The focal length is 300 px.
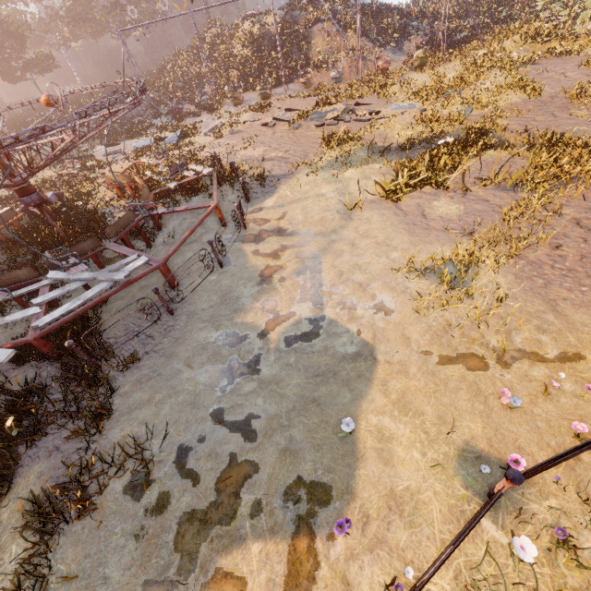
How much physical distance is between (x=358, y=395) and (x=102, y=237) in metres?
10.9

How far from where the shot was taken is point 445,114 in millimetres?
13836

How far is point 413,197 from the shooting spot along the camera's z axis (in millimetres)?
9312

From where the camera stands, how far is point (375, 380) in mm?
5359

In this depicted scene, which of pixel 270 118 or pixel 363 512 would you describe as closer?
pixel 363 512

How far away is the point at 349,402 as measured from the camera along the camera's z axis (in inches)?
204

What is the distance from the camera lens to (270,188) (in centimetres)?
1172

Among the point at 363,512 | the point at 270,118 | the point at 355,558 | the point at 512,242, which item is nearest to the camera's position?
the point at 355,558

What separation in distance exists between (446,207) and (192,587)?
9793 mm

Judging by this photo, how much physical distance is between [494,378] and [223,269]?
697 centimetres

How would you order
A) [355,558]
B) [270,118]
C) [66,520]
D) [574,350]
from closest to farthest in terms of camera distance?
1. [355,558]
2. [66,520]
3. [574,350]
4. [270,118]

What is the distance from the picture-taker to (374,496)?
13.6 ft

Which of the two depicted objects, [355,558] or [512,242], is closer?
[355,558]

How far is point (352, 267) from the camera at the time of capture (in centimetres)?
754

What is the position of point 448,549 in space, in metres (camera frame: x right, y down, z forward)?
(1.58, 2.63, 3.05)

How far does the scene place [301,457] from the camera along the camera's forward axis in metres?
4.70

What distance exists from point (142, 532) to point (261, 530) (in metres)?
1.82

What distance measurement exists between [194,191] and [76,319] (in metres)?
6.63

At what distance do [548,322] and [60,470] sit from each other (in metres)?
9.26

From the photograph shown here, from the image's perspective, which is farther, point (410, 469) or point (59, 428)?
point (59, 428)

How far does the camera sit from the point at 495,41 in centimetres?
2162

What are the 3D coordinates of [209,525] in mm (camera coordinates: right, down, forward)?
(-1251, 3338, 4281)

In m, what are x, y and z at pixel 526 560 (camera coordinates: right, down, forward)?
(2.48, 2.84, 3.17)
